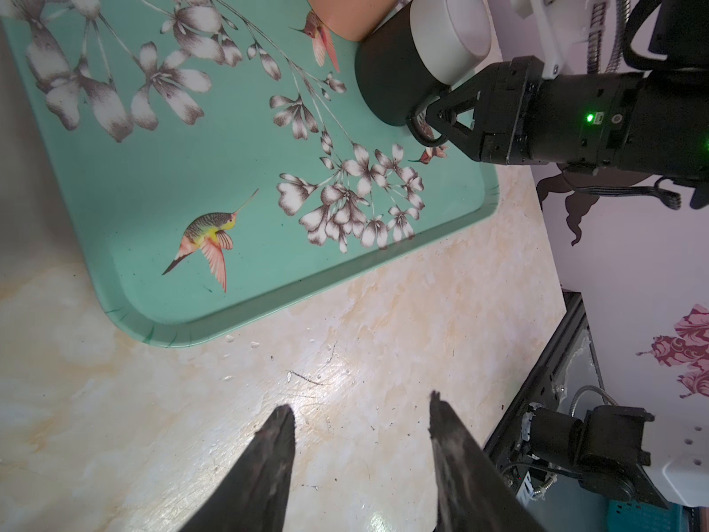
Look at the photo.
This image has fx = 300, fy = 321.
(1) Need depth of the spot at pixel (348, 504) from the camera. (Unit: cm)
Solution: 27.2 centimetres
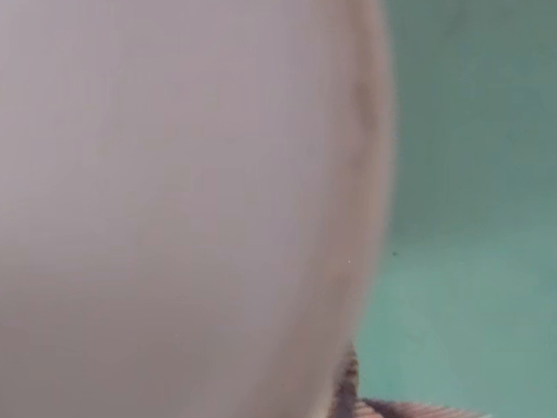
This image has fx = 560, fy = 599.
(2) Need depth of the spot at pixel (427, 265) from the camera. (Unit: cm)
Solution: 15.5 centimetres
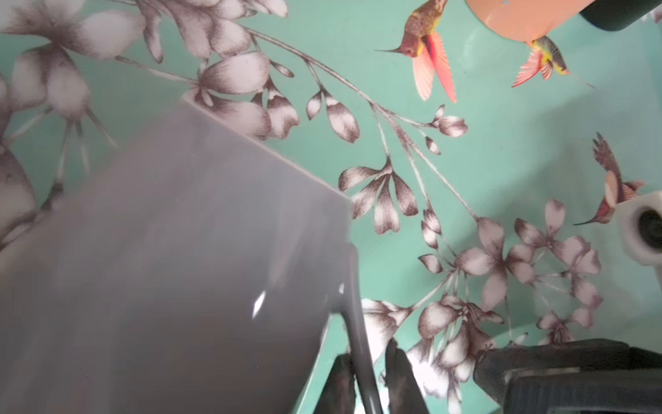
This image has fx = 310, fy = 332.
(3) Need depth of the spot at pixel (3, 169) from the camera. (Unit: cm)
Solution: 13.2 centimetres
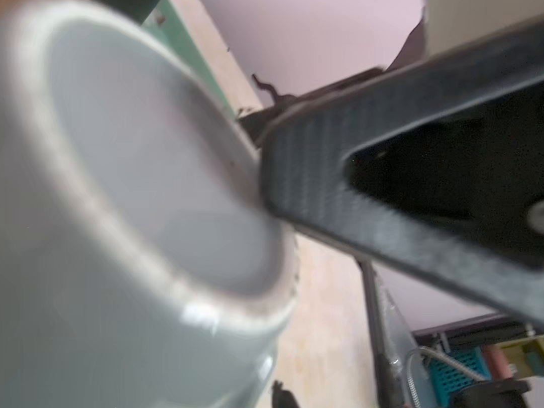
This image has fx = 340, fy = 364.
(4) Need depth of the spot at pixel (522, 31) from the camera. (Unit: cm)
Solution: 7.6 centimetres
